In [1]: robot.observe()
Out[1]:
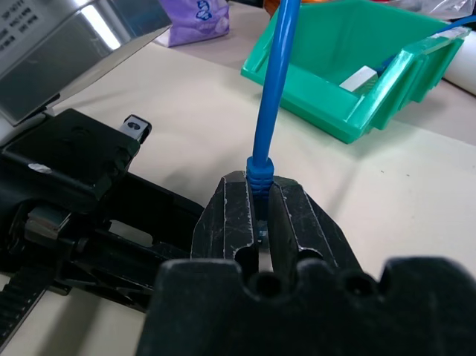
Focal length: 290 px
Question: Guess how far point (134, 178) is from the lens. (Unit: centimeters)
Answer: ~12.6 centimetres

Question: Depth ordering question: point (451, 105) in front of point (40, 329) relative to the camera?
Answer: no

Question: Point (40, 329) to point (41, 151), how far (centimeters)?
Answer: ~6.6 centimetres

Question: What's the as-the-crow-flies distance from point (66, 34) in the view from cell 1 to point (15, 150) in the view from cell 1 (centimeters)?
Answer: ~4.3 centimetres

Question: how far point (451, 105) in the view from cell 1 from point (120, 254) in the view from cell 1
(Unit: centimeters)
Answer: ~36.0 centimetres

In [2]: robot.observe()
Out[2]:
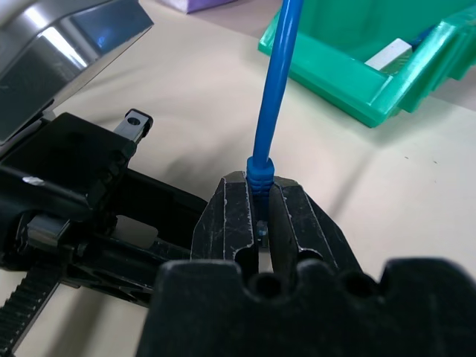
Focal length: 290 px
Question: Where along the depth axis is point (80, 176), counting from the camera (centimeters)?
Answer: ~9.6 centimetres

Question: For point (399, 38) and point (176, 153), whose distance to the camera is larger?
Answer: point (399, 38)

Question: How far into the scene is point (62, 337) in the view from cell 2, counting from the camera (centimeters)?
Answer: ~10.8 centimetres

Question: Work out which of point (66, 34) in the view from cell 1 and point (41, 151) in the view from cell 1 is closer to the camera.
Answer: point (66, 34) in the view from cell 1

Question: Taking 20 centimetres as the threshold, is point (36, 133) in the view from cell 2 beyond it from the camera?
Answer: no

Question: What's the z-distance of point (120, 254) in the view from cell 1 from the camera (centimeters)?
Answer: ~10.2 centimetres

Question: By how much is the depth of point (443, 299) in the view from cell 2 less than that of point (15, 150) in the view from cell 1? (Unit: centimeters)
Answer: 3.8 centimetres

